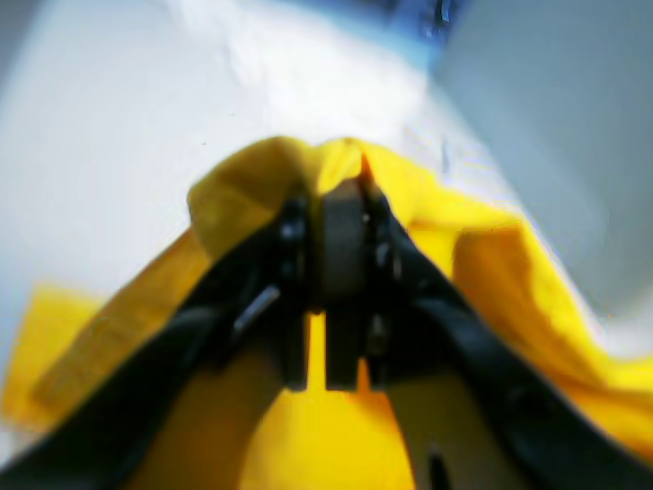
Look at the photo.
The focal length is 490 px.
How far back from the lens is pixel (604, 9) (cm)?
The depth is 76.7 cm.

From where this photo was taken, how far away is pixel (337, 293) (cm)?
I'd estimate 9.8 cm.

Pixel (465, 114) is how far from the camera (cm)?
It's roughly 101.1 cm from the lens.

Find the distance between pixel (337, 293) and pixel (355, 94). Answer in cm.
Around 84.8 cm, point to point.

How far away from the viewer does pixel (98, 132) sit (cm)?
55.7 cm.

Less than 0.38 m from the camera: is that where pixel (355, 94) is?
no

